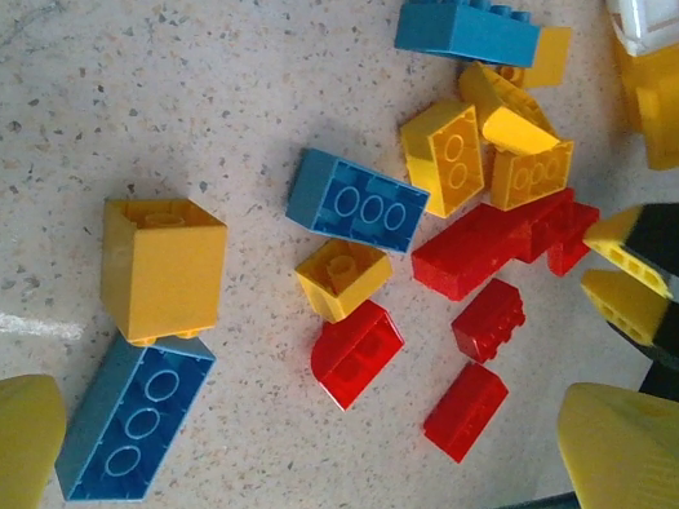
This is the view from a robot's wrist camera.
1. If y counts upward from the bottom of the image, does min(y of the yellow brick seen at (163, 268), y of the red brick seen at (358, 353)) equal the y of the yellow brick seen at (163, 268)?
no
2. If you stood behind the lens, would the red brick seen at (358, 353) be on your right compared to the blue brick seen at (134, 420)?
yes
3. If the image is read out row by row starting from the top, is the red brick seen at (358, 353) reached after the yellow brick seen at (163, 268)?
yes
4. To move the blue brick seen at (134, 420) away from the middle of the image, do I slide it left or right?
left
